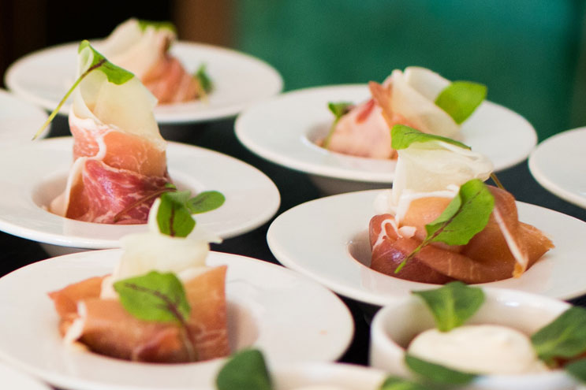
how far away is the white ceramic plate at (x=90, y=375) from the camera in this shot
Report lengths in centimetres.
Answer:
55.2 cm
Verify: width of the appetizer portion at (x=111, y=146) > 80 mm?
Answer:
No
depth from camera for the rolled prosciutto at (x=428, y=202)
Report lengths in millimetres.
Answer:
660 mm
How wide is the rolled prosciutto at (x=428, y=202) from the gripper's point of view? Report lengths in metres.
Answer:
0.071 m
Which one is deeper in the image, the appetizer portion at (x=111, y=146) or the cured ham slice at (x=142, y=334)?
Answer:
The appetizer portion
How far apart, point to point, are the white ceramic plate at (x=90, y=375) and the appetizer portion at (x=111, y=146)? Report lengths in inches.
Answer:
8.0 in
